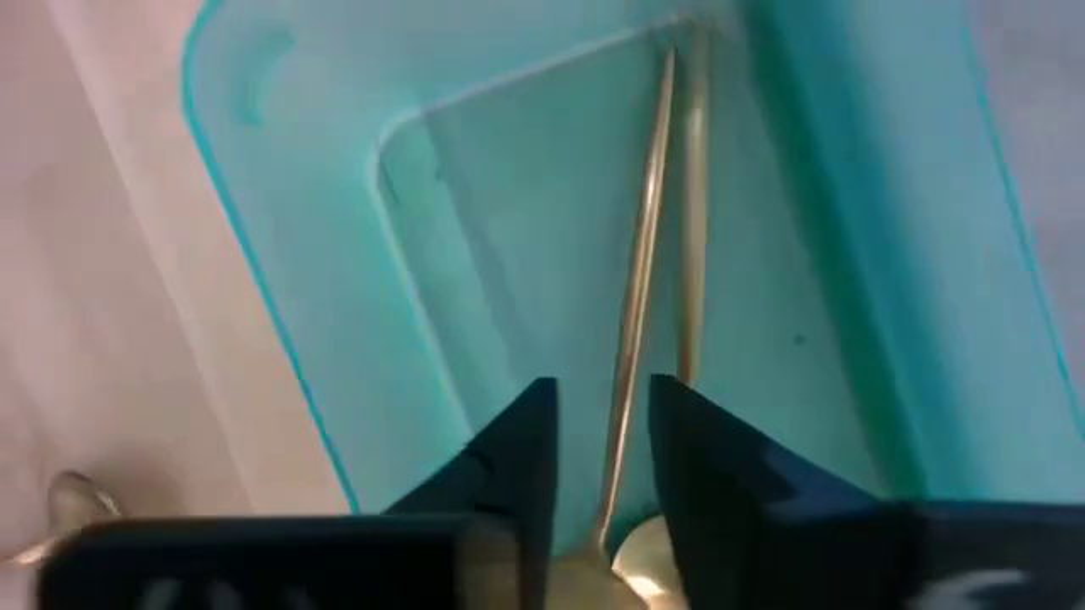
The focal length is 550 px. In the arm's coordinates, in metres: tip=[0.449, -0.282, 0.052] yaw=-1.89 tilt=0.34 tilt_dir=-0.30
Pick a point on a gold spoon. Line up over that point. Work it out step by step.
Gold spoon: pixel (641, 305)
Going straight down, the gripper lands at: (591, 367)
Error right in the image: about 0.015 m
Error up in the image: about 0.018 m
Image right, in the arm's axes = (cos(yaw), sin(yaw)) = (cos(-1.89), sin(-1.89)) = (-0.314, -0.949)
Image up, in the arm's axes = (-sin(yaw), cos(yaw)) = (0.949, -0.314)
Move = error right * image right + error up * image up = 0.015 * (-0.314, -0.949) + 0.018 * (0.949, -0.314) = (0.012, -0.020) m
Target = tip + move = (0.449, -0.282) + (0.012, -0.020) = (0.461, -0.302) m
Length of the move = sqrt(0.012^2 + (-0.020)^2) = 0.023 m
Lined up to begin with (within 0.02 m)? 0.023 >= 0.02, so no
